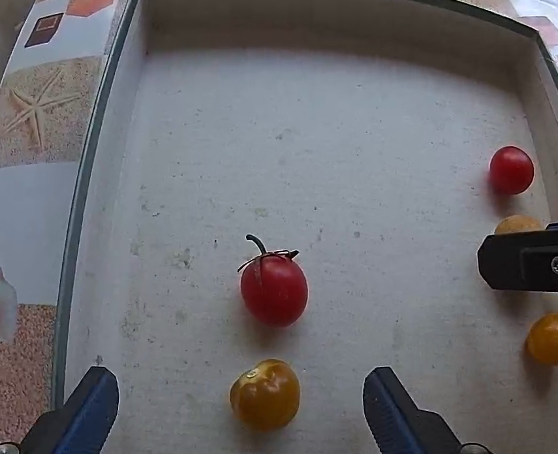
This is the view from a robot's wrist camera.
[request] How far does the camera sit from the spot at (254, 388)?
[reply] 4.7 inches
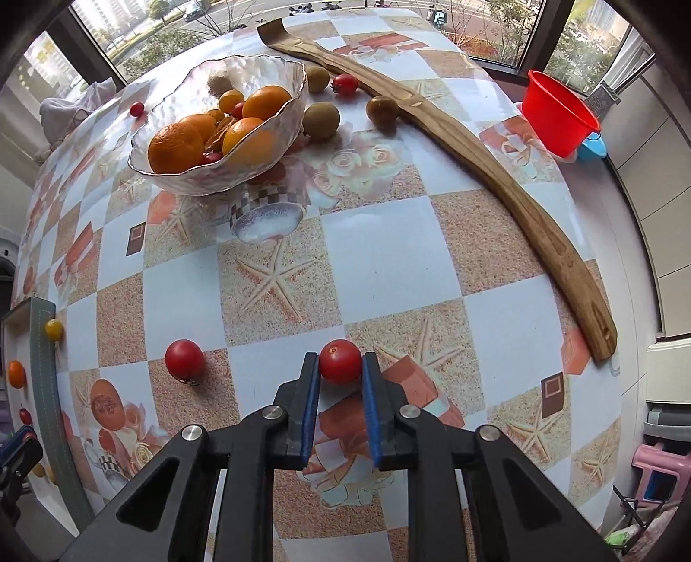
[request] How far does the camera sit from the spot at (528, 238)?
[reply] 5.2 inches
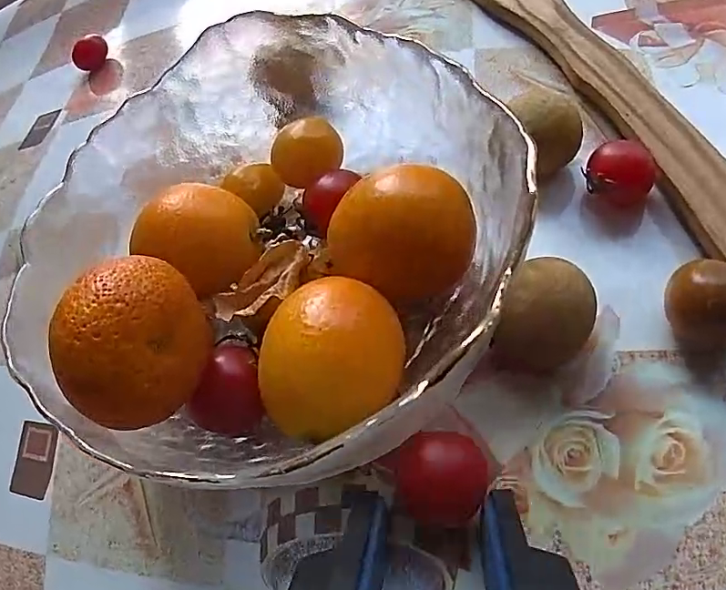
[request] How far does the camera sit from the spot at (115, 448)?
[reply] 4.1 inches
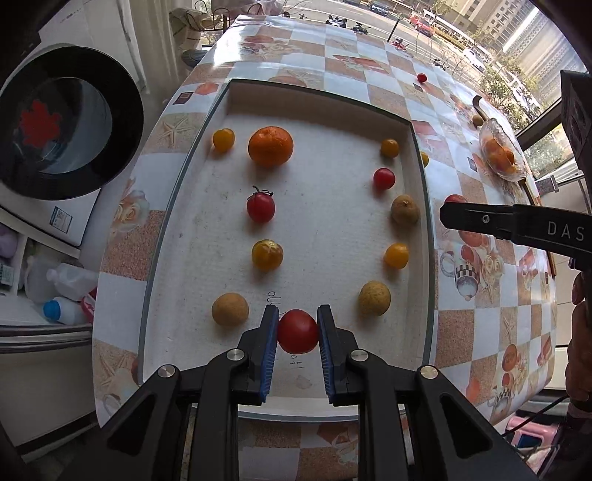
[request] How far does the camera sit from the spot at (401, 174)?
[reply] 8.8 inches
